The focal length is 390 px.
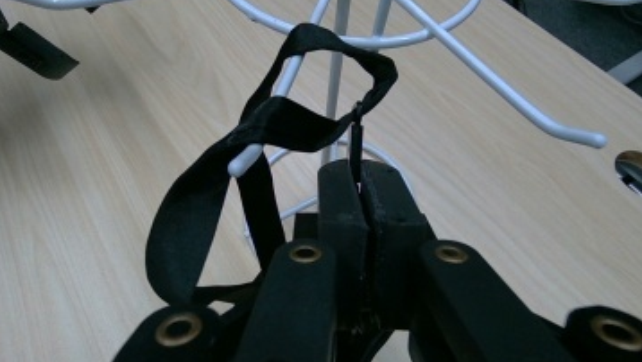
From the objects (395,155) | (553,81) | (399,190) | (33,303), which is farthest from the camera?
(553,81)

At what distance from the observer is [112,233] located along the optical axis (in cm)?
29.4

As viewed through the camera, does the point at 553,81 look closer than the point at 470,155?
No

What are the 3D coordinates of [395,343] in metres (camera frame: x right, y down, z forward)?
(0.051, 0.110, 0.268)

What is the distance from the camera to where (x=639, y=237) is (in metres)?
0.314

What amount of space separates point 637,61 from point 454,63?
1.273 meters

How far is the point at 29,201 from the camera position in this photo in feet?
0.995

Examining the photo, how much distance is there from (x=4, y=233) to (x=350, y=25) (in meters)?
0.365

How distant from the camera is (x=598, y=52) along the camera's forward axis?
134.7cm

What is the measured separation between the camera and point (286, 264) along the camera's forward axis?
2.71 inches

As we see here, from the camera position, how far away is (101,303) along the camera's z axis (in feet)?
0.884

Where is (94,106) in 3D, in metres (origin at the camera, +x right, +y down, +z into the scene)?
(-0.207, -0.068, 0.352)

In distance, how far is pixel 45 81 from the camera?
362mm

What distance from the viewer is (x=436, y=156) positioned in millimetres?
342

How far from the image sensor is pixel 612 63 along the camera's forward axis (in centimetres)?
132.2

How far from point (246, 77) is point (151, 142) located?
0.356ft

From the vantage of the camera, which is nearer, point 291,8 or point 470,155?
point 470,155

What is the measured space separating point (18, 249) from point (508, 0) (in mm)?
1641

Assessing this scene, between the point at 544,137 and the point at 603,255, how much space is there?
113 millimetres

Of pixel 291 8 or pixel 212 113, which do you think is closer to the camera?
pixel 212 113

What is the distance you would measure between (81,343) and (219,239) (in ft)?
0.358

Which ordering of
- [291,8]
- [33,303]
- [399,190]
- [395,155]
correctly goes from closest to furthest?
1. [399,190]
2. [33,303]
3. [395,155]
4. [291,8]

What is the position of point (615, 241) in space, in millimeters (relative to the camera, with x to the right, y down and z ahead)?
(236, 48, 311)
